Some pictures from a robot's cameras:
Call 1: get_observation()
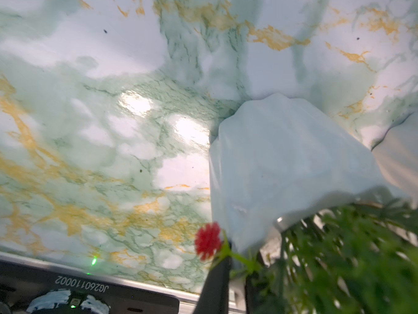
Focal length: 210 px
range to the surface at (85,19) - 4 inches
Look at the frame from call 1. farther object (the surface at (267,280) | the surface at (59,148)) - the surface at (59,148)
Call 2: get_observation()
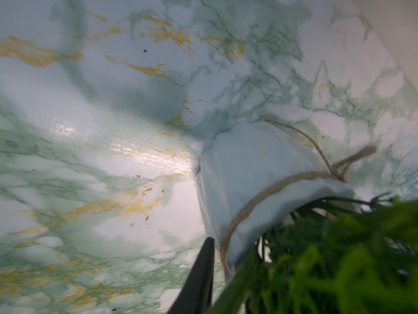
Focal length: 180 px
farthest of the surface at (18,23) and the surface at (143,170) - the surface at (143,170)
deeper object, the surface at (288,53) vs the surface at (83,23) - the surface at (288,53)
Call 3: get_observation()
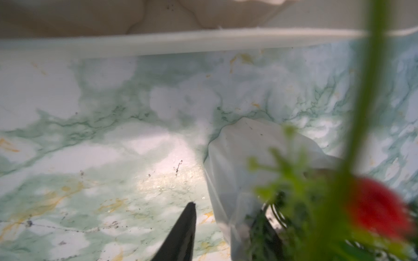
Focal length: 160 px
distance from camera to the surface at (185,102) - 5 inches
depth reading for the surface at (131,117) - 5 inches
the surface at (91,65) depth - 4 inches
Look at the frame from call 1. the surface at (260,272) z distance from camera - 3 inches
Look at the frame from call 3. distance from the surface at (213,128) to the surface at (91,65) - 4 inches
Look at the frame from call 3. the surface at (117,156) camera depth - 5 inches
